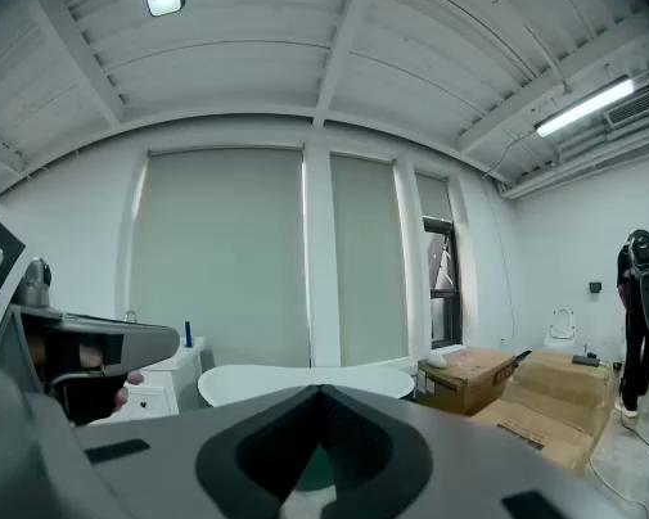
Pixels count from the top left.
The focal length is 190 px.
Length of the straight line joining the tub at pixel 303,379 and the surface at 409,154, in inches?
About 96.3 in.
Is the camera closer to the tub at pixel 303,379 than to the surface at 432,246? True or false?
True.
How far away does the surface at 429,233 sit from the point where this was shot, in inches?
About 90.2 in.
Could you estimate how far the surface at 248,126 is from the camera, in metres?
About 1.598 m.
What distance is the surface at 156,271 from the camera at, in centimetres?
About 132.4 cm.
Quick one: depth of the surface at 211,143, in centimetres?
About 162.1 cm.
